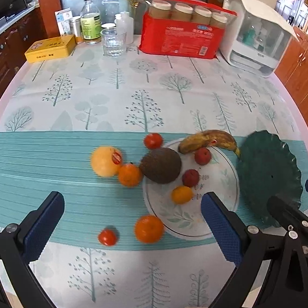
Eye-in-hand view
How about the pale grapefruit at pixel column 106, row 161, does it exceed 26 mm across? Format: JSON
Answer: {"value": true}
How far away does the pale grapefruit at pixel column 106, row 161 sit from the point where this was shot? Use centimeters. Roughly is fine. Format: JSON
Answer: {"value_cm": 27}
